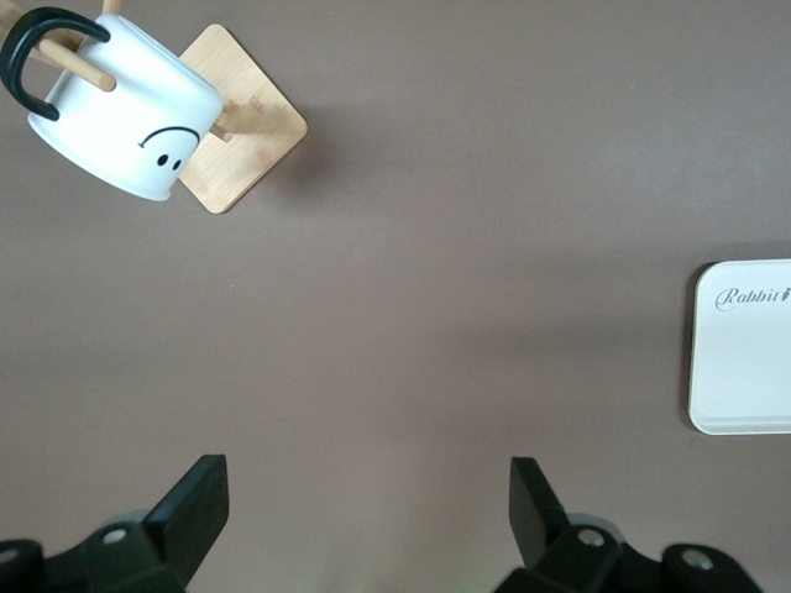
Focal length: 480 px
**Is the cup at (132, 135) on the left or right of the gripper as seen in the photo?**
Left.

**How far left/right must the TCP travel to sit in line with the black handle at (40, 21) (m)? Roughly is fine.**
0.19 m left.

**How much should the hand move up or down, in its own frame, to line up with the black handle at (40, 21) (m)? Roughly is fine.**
0.21 m up.

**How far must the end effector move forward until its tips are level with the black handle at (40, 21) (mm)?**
113 mm.

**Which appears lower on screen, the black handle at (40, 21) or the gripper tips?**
The gripper tips.

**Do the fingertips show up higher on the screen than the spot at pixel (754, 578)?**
Yes.

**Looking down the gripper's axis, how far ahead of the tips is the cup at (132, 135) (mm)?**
152 mm.

